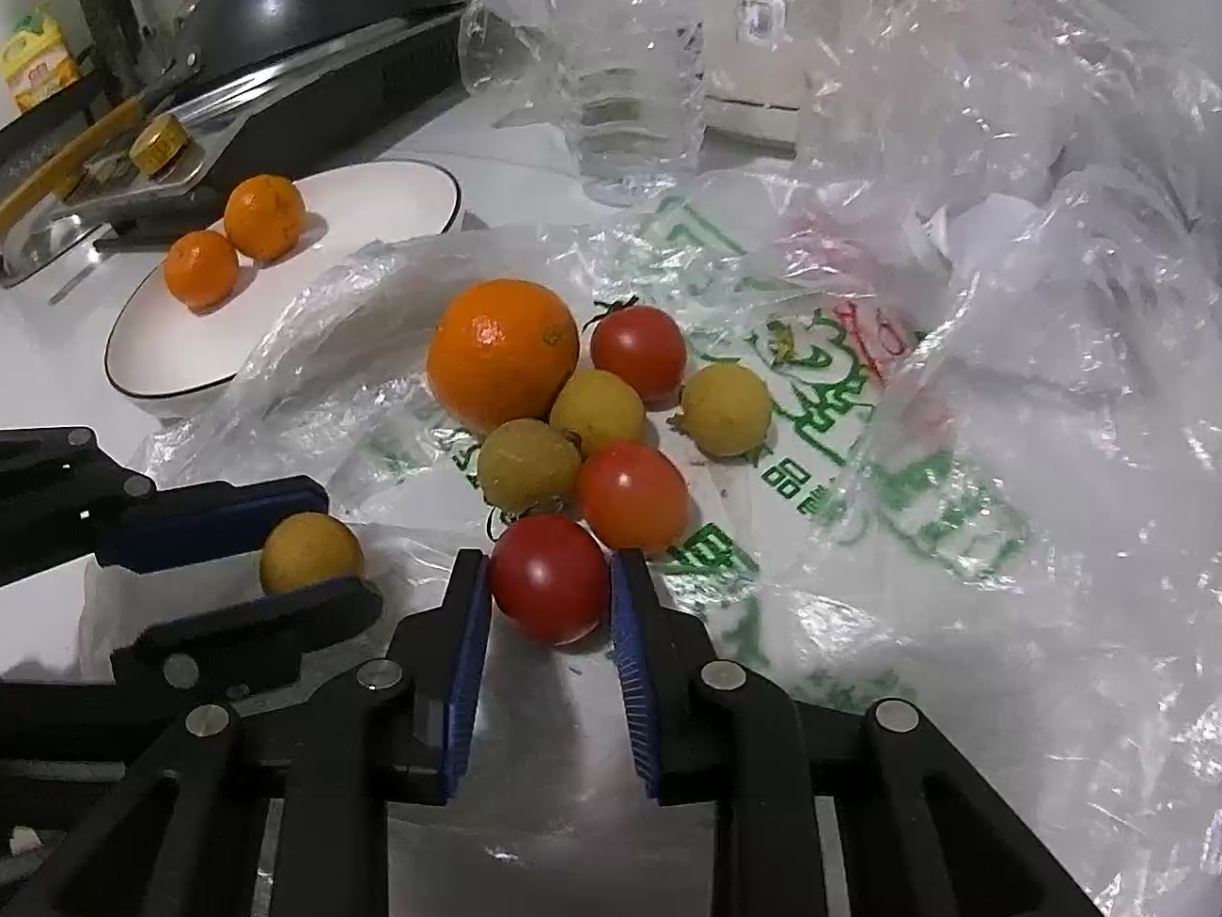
how wide would u say the red tomato at (547, 572) is
Measure in m. Roughly is fine. Answer: 0.03 m
Depth estimate for the white plate at (171, 355), please. Measure in m. Roughly is fine. Answer: I'd estimate 0.23 m.
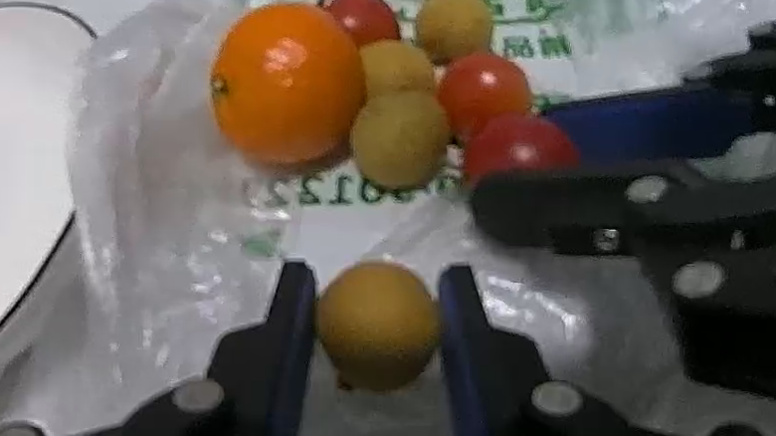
how wide would u say the orange at (285, 75) is
Measure in m. Roughly is fine. Answer: 0.04 m
Depth estimate for the red tomato at (478, 88), please. Measure in m. Roughly is fine. Answer: I'd estimate 0.16 m.
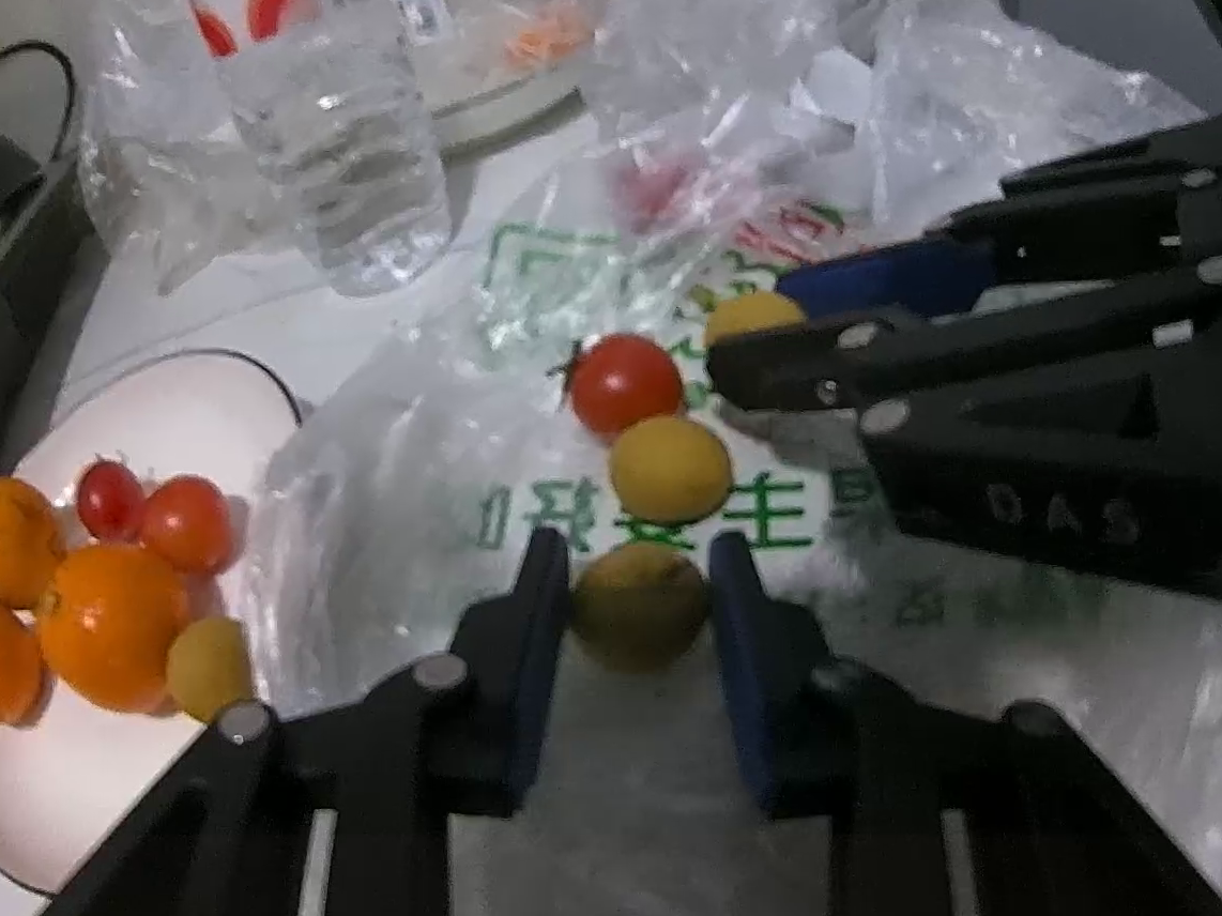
how wide would u say the small yellow fruit at (670, 466) is
Measure in m. Roughly is fine. Answer: 0.03 m
Depth estimate for the white plate at (212, 398), please. Measure in m. Roughly is fine. Answer: I'd estimate 0.18 m.
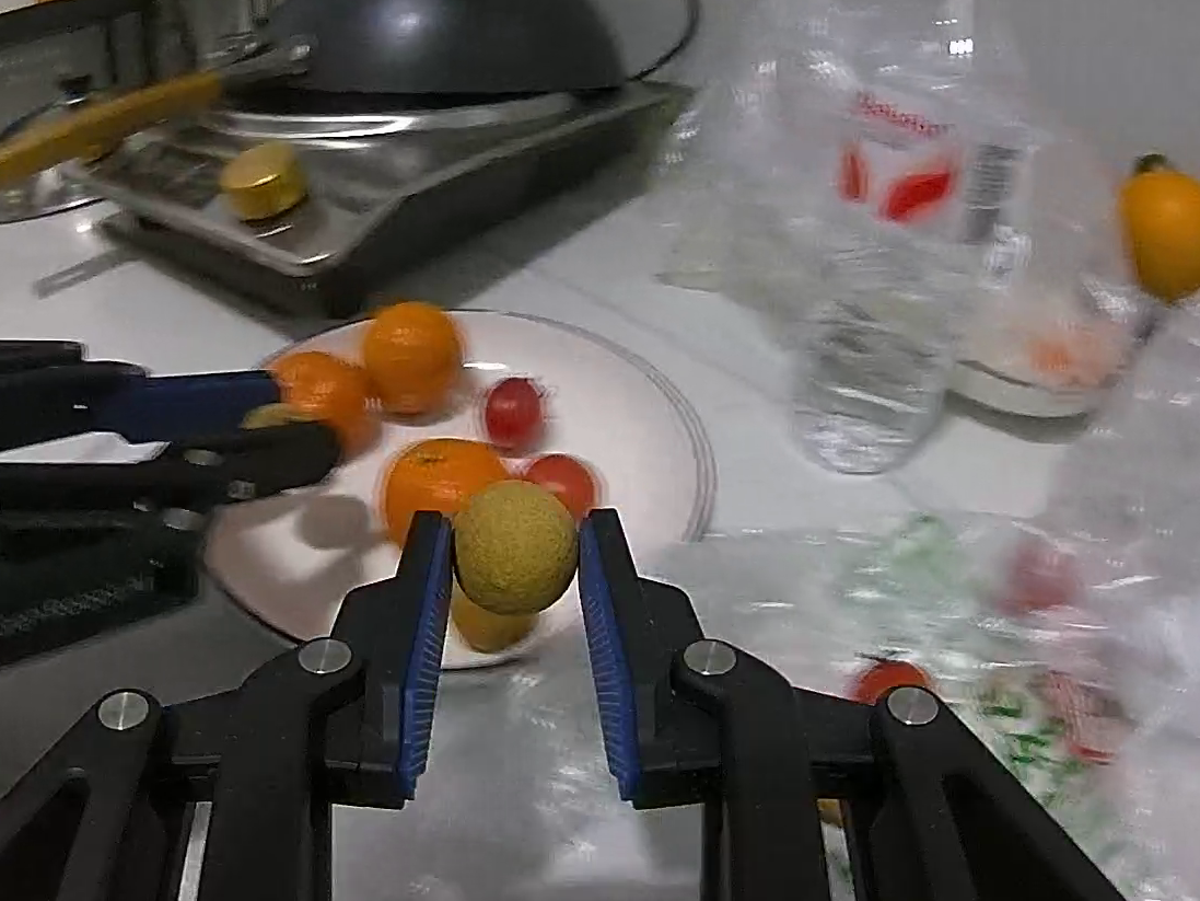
Depth estimate for the cherry tomato at (512, 403), please. Measure in m. Roughly is fine. Answer: I'd estimate 0.24 m.
